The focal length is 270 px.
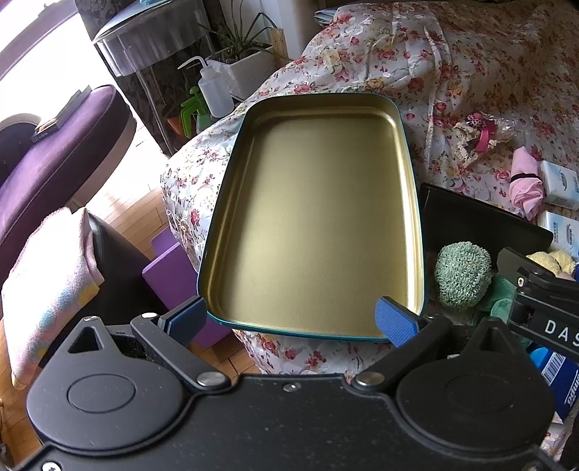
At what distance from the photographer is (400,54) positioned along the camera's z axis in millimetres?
298

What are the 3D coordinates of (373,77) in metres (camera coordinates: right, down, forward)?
(0.113, -0.222, 0.322)

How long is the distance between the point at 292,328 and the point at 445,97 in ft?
1.173

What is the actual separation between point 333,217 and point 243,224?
9.8 cm

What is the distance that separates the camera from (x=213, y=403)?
0.051 metres

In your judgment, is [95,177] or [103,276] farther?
[95,177]

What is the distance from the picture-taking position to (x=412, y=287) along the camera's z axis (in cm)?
22.6

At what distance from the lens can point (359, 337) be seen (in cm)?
20.1

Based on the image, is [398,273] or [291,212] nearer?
[398,273]

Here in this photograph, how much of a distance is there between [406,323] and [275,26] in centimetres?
60.3

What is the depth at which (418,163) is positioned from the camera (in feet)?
0.965

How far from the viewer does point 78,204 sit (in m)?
0.554

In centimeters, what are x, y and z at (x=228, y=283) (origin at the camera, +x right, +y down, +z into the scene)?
(-6.4, 4.8, 26.3)

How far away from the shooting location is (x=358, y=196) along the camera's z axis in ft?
0.937

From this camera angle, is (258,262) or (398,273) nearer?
(398,273)

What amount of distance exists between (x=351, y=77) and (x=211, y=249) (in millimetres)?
303

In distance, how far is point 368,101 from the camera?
32.0cm
